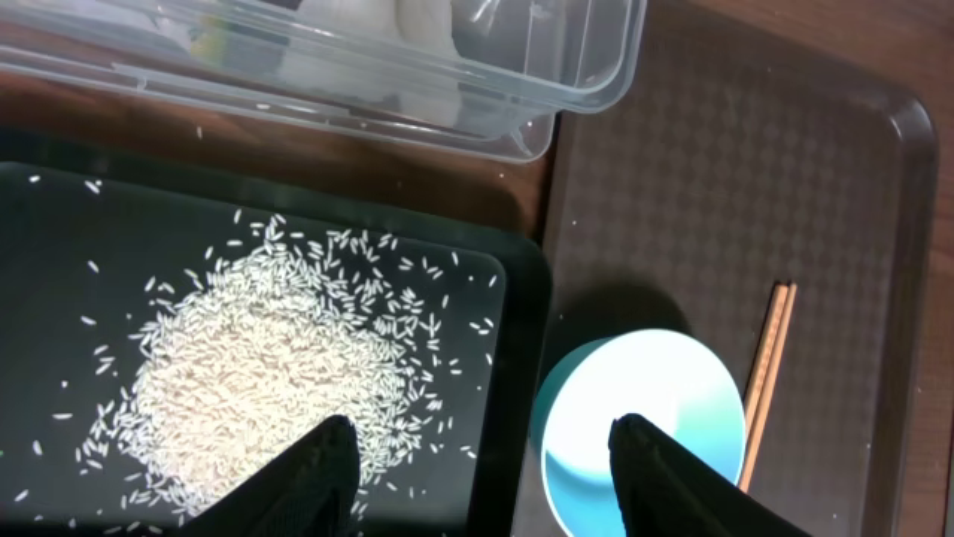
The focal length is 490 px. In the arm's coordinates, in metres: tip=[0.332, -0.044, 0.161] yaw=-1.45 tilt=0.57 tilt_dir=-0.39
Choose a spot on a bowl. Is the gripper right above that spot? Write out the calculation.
Bowl: at (650, 373)
Spot straight below the gripper: (384, 342)
Error right in the image ≈ 0.151 m
Error up in the image ≈ -0.020 m
Image right, in the arm's axes = (cos(yaw), sin(yaw)) = (cos(-1.45), sin(-1.45)) = (0.121, -0.993)
Image up, in the arm's axes = (-sin(yaw), cos(yaw)) = (0.993, 0.121)
Move = error right × image right + error up × image up = 0.151 × (0.121, -0.993) + (-0.020) × (0.993, 0.121) = (-0.002, -0.152) m
New position = tip + move = (0.332, -0.044) + (-0.002, -0.152) = (0.330, -0.196) m
Length of the move = √((-0.002)² + (-0.152)²) = 0.152 m
Lined up (within 0.02 m)? 0.152 ≥ 0.02, so no
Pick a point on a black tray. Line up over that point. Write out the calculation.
Black tray: at (164, 206)
Spot straight below the gripper: (384, 342)
Error right in the image ≈ -0.103 m
Error up in the image ≈ 0.066 m
Image right, in the arm's axes = (cos(yaw), sin(yaw)) = (cos(-1.45), sin(-1.45)) = (0.121, -0.993)
Image up, in the arm's axes = (-sin(yaw), cos(yaw)) = (0.993, 0.121)
Move = error right × image right + error up × image up = -0.103 × (0.121, -0.993) + 0.066 × (0.993, 0.121) = (0.053, 0.110) m
New position = tip + move = (0.332, -0.044) + (0.053, 0.110) = (0.385, 0.066) m
Length of the move = √(0.053² + 0.110²) = 0.122 m
Lined up before moving (within 0.02 m)? 0.122 ≥ 0.02, so no
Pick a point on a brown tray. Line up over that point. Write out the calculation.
Brown tray: at (747, 179)
Spot straight below the gripper: (384, 342)
Error right in the image ≈ 0.237 m
Error up in the image ≈ 0.101 m
Image right, in the arm's axes = (cos(yaw), sin(yaw)) = (cos(-1.45), sin(-1.45)) = (0.121, -0.993)
Image up, in the arm's axes = (-sin(yaw), cos(yaw)) = (0.993, 0.121)
Move = error right × image right + error up × image up = 0.237 × (0.121, -0.993) + 0.101 × (0.993, 0.121) = (0.129, -0.223) m
New position = tip + move = (0.332, -0.044) + (0.129, -0.223) = (0.461, -0.267) m
Length of the move = √(0.129² + (-0.223)²) = 0.258 m
Lined up before moving (within 0.02 m)? 0.258 ≥ 0.02, so no
